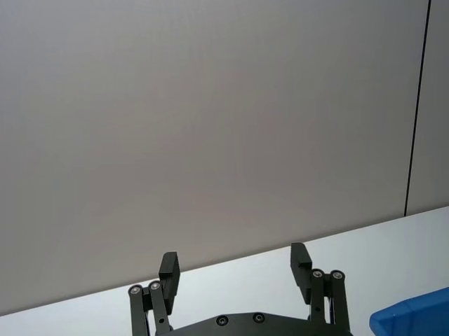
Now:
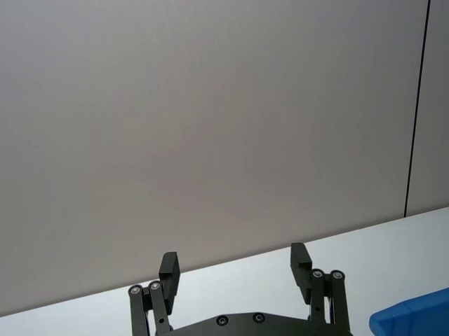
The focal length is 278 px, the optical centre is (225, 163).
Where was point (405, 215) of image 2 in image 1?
[405, 215]
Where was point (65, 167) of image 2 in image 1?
[66, 166]
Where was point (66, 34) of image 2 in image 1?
[66, 33]
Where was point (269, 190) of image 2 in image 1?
[270, 190]
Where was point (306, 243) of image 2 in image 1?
[306, 243]
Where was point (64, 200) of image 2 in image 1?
[65, 199]
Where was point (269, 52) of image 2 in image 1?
[269, 51]
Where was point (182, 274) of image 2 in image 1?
[182, 273]
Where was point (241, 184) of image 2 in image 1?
[242, 183]
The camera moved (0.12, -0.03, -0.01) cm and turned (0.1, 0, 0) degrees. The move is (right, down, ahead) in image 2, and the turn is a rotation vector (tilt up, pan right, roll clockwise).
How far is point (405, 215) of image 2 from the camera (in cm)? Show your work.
Same point in image 1: (405, 215)
Lens distortion: small
Without the rotation = (405, 215) rotated by (-0.1, 0, 0) degrees = (405, 216)
Parallax in y = 216 - 215 = 1 px, too small to triangulate
Estimated depth: about 58.4 cm
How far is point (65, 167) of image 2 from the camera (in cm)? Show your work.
Same point in image 1: (66, 166)
Lens distortion: small
Without the rotation = (66, 166) rotated by (-0.1, 0, 0) degrees = (66, 166)
Parallax in x = 66 - 65 = 1 px, too small to triangulate
Estimated depth: about 42.9 cm
